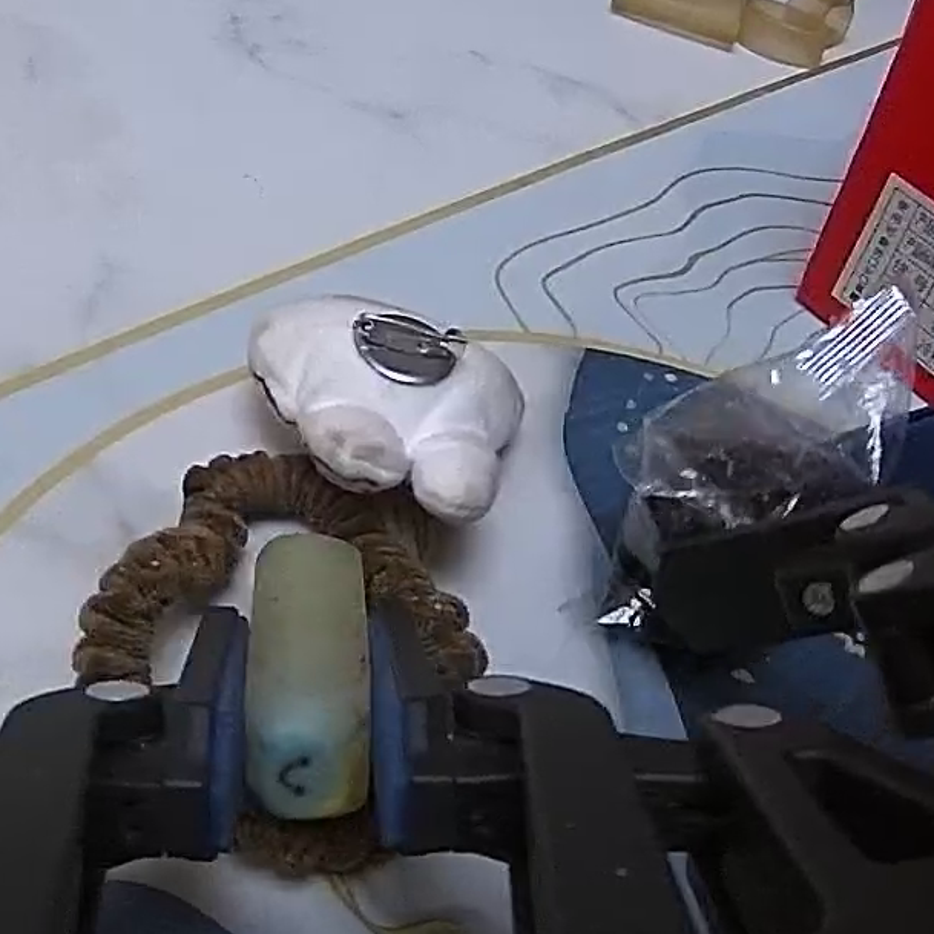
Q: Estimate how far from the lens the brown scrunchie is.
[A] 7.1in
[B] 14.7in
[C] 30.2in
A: [A] 7.1in
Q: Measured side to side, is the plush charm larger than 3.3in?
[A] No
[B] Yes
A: [A] No
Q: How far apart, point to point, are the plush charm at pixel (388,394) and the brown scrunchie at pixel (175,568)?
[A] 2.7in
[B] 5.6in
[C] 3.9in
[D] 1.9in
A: [D] 1.9in
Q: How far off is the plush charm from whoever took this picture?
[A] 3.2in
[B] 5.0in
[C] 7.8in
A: [C] 7.8in
